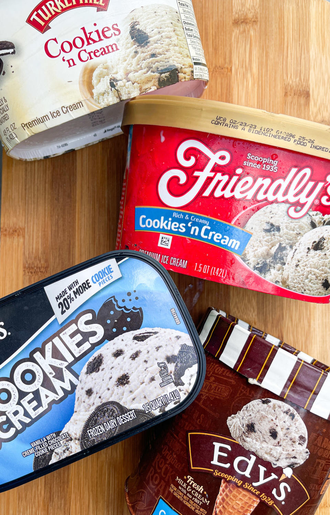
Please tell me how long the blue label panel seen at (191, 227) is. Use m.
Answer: 0.086 m
